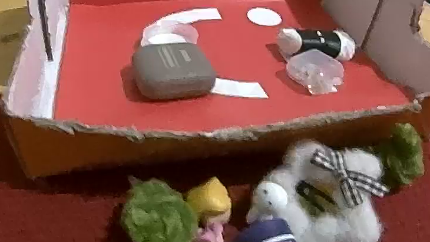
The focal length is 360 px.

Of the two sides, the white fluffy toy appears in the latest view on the right.
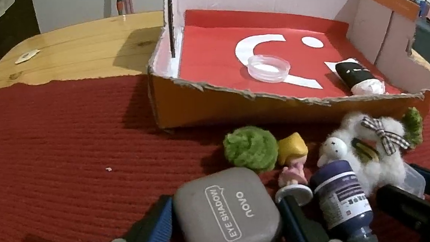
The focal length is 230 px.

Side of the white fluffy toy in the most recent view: right.
